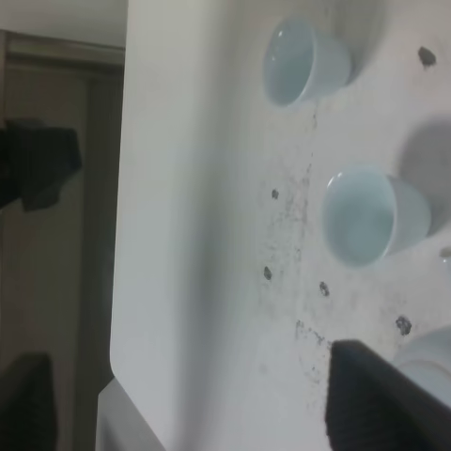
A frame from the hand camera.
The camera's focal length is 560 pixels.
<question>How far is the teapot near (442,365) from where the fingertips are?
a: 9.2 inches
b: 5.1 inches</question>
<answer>b</answer>
